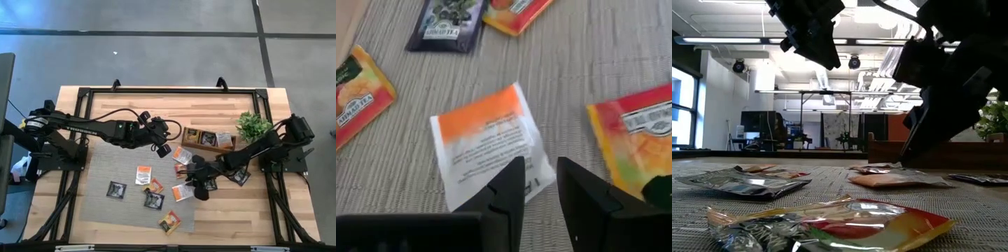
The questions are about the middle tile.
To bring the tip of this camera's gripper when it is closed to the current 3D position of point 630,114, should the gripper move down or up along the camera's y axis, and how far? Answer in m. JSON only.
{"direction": "up", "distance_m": 0.025}

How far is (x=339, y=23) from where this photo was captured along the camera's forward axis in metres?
0.250

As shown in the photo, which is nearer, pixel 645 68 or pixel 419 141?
pixel 645 68

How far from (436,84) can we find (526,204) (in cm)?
11.0

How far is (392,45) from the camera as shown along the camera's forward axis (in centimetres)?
20.9

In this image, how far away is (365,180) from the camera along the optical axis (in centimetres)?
16.3

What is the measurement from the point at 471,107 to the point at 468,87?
0.018 meters

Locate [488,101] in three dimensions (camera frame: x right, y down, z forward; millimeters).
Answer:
(-10, -17, 154)

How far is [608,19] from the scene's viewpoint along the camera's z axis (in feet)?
0.489

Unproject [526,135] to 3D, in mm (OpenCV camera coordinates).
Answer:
(14, 6, 137)

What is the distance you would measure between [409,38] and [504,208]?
0.194 meters

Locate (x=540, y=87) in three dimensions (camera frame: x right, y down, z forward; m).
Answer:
(0.024, -0.025, 0.146)

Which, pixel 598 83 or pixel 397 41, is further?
pixel 397 41

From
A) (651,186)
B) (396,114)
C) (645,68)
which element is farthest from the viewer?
(396,114)

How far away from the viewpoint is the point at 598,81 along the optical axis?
0.135 meters

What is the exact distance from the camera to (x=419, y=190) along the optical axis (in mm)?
147

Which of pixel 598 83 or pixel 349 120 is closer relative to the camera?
pixel 598 83

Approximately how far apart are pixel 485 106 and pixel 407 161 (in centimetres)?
6.4

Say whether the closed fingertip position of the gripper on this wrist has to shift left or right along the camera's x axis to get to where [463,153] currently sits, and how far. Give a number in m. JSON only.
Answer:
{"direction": "left", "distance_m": 0.046}

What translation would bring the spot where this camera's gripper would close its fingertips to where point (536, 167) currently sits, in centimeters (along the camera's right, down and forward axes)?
(-0.1, 0.5, 2.1)

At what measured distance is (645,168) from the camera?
11.0cm

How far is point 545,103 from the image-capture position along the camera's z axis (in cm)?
14.1

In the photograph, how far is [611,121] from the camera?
12.4 cm

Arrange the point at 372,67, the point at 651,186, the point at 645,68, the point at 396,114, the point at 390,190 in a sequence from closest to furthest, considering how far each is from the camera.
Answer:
the point at 651,186, the point at 645,68, the point at 390,190, the point at 396,114, the point at 372,67

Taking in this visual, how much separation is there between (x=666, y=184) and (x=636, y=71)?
6.7 centimetres

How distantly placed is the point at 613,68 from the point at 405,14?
7.60 inches

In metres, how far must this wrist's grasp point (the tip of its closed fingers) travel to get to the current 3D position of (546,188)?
0.022
